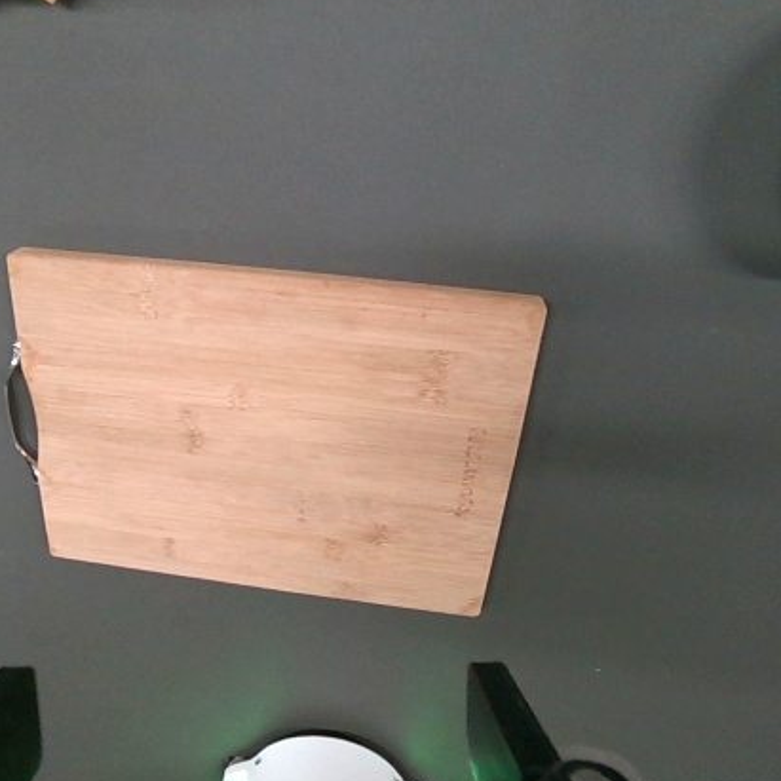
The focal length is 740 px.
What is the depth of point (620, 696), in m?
0.566
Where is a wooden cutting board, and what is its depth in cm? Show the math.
Position in the image: (282, 430)
Edge pixels: (32, 403), (514, 457)
Size in pixels = √((514 - 32)² + (457 - 403)²) = 485 px
Physical size ≈ 32.6 cm
Distance from the camera = focal length × physical size / size in pixels = 740 × 32.6 / 485 = 49.7 cm
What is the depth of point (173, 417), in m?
0.496
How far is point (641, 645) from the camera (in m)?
0.540
